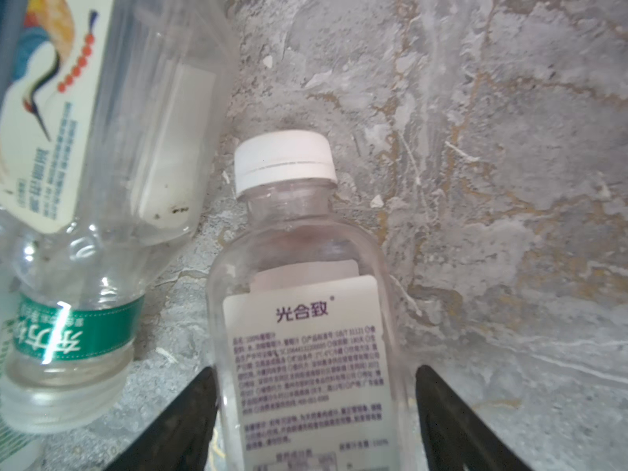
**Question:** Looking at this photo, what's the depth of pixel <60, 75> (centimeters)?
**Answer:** 7.6 cm

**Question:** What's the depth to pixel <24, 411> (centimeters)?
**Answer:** 9.7 cm

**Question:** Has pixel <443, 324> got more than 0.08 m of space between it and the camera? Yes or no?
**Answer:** yes

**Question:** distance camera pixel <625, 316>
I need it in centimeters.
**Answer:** 11.8 cm

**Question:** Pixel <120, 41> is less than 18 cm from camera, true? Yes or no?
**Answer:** yes

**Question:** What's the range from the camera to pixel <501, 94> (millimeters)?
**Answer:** 122 mm

